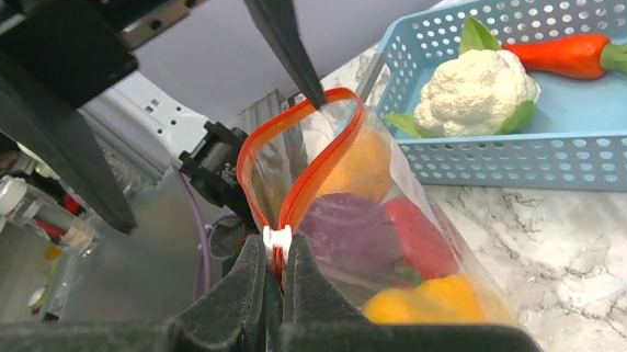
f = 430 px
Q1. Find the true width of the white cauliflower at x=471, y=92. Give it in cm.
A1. ~11.0 cm

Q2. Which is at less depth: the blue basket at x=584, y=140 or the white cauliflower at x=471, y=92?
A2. the blue basket

